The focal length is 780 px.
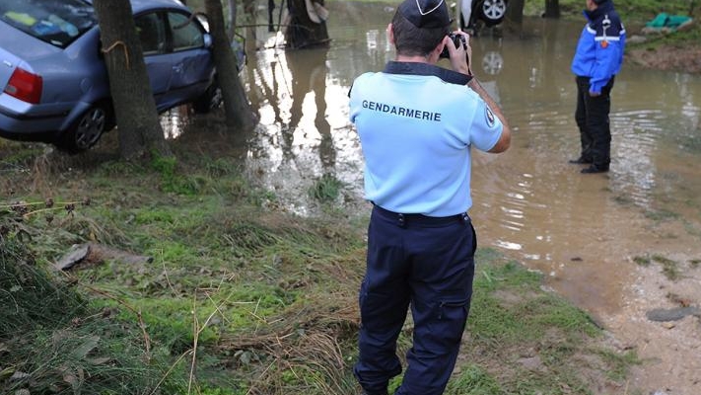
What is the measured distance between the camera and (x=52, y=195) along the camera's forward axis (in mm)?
6171

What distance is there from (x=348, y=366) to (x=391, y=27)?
1780 millimetres

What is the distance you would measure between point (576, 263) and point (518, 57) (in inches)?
367

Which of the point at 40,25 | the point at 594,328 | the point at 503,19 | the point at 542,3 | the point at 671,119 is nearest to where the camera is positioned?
the point at 594,328

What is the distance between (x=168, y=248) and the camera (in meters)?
5.28

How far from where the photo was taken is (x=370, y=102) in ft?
10.1

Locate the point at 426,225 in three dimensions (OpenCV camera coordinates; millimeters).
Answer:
(301, 111, 3083)

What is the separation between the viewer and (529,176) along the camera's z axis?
26.7ft

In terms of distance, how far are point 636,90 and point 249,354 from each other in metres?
9.78

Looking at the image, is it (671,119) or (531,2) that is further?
(531,2)

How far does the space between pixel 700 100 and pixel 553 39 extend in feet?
17.7

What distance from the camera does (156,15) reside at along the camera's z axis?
8.41 m

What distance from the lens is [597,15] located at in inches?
297

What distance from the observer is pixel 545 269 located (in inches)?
235

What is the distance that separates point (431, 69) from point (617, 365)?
2.36 m

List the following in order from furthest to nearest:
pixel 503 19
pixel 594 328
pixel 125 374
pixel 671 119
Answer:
pixel 503 19, pixel 671 119, pixel 594 328, pixel 125 374

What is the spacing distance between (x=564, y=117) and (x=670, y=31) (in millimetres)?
7331

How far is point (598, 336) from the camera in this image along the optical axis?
4776 mm

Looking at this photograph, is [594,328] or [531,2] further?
[531,2]

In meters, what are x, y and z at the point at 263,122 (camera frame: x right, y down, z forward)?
(-1.14, -0.98, 10.35)

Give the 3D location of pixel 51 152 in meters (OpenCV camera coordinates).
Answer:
(-2.87, -0.43, 7.65)

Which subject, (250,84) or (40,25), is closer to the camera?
(40,25)

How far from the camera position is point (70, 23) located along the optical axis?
24.3 ft
